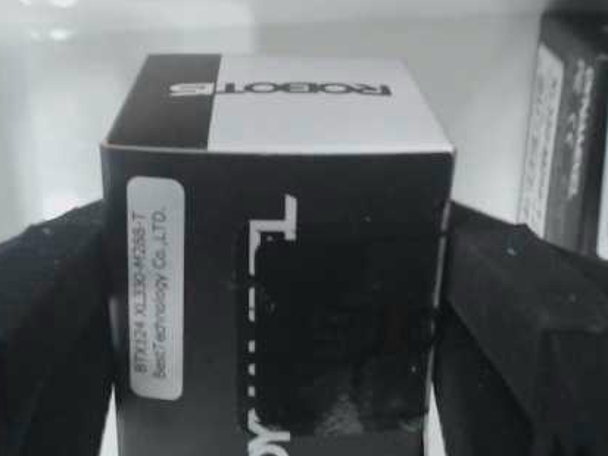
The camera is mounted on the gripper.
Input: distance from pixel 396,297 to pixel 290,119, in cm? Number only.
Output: 3.0
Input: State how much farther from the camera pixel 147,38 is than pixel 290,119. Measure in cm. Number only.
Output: 7.7
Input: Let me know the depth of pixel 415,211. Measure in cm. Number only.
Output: 13.2
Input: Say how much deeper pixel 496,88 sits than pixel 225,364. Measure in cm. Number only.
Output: 8.0
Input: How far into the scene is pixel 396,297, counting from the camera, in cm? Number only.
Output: 13.8
